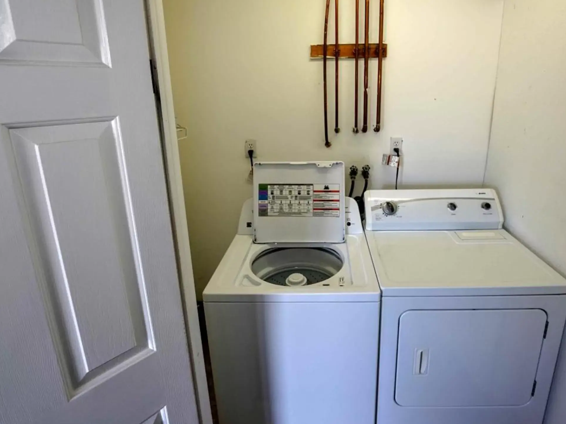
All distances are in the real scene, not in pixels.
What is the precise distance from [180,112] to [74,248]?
1.62 metres

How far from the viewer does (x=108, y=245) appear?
2.46 ft

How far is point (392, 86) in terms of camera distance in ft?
6.61

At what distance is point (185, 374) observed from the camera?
941 mm

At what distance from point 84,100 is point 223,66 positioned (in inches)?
59.6

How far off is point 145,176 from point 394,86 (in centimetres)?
161

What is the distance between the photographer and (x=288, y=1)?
196 cm

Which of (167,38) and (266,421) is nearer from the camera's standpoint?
(266,421)

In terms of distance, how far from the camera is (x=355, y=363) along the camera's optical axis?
144 cm

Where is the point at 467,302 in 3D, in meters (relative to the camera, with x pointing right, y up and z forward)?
(0.67, -0.33, 1.34)

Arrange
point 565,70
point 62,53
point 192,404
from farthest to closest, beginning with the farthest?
1. point 565,70
2. point 192,404
3. point 62,53

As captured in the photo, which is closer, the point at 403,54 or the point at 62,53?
the point at 62,53

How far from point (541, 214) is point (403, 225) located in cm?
62

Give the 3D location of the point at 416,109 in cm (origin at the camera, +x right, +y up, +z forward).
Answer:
(73, 56, 204)

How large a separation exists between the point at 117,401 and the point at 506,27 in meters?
2.17

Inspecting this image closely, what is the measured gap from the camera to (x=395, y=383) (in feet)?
4.85

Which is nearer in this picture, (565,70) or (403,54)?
(565,70)

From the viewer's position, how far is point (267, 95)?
6.92ft

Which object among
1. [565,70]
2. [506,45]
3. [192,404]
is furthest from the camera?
[506,45]

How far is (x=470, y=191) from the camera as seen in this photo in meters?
1.90

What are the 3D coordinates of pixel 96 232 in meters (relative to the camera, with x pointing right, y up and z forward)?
(-0.32, -0.04, 0.73)

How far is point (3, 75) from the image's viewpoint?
60 cm

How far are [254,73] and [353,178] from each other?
771mm
